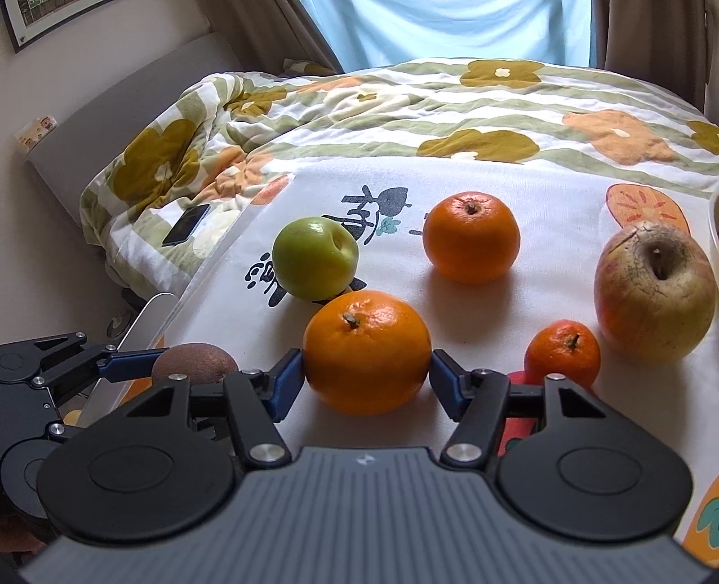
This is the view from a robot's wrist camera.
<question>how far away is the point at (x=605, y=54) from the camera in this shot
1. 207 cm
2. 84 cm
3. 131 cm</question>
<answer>2.</answer>
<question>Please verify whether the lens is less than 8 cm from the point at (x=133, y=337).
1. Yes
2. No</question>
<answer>2.</answer>
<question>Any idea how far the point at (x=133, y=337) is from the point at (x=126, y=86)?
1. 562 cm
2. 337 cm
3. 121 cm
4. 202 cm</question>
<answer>3.</answer>
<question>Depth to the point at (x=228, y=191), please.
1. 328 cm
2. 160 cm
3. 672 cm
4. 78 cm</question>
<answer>4.</answer>
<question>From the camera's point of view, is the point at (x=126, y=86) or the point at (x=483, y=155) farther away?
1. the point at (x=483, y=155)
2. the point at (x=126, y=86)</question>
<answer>2.</answer>
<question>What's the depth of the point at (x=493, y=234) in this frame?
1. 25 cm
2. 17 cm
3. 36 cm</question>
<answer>2.</answer>
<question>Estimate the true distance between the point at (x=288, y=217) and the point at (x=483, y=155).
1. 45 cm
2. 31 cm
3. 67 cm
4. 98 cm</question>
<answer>1.</answer>
